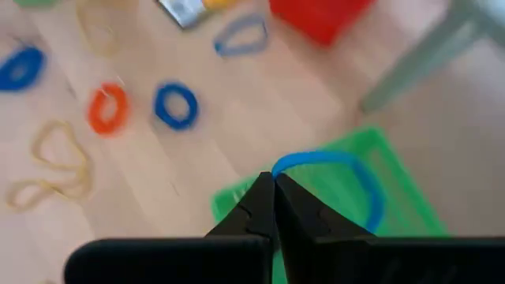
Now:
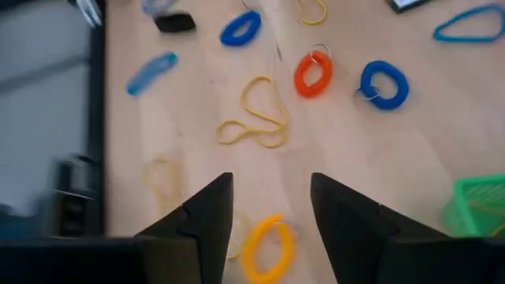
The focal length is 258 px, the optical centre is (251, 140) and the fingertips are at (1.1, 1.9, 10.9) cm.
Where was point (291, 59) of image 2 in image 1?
[85, 96]
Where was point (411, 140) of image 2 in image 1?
[207, 154]
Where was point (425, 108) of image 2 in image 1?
[217, 121]
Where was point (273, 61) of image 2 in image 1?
[66, 101]
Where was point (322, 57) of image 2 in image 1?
[113, 88]
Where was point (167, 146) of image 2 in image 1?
out of view
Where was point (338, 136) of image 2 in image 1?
[142, 167]
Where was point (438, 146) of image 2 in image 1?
[229, 153]
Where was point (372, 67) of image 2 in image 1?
[163, 91]
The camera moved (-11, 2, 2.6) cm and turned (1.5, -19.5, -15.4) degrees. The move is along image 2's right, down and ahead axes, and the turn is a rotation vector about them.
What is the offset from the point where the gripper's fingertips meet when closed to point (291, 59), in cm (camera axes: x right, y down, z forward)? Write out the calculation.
Match in image 1: (85, 96)
Lens distortion: small
With the camera's turn undone = (85, 96) rotated by (-1.5, 19.5, 15.4) degrees = (203, 82)
Parallax in x = 203 - 291 = -88 px
Pixels from centre = 203 - 251 = -48 px
Depth = (focal length * move right - pixels from centre * move ahead) / parallax = (258 * (-11) - (-48) * 2.6) / (-88) = (-2838 - (-124.8)) / (-88) = -2713.2 / (-88) = 30.8 cm
Right of the camera = (x - centre x) * depth / focal length = (291 - 251) * 30.8 / 258 = 4.8 cm
Down from the camera = (y - centre y) * depth / focal length = (59 - 140) * 30.8 / 258 = -9.7 cm
Offset = (right, down, depth) - fingertips = (4.8, -9.7, 30.8) - (1.1, 1.9, 10.9) = (3.7, -11.6, 19.9) cm
Between the fingers? no
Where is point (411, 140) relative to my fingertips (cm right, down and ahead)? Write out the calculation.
Match in image 1: (207, 154)
Lens distortion: small
With the camera's turn undone = (207, 154) rotated by (-1.5, 19.5, 15.4) degrees = (292, 160)
Parallax in x = 292 - 411 = -119 px
Pixels from centre = 292 - 251 = 41 px
Depth = (focal length * move right - pixels from centre * move ahead) / parallax = (258 * (-11) - 41 * 2.6) / (-119) = (-2838 - 106.6) / (-119) = -2944.6 / (-119) = 24.7 cm
Right of the camera ≈ 15.5 cm
Down from the camera ≈ 0.0 cm
Offset = (right, down, depth) - fingertips = (15.5, 0.0, 24.7) - (1.1, 1.9, 10.9) = (14.4, -1.9, 13.8) cm
Between the fingers? no
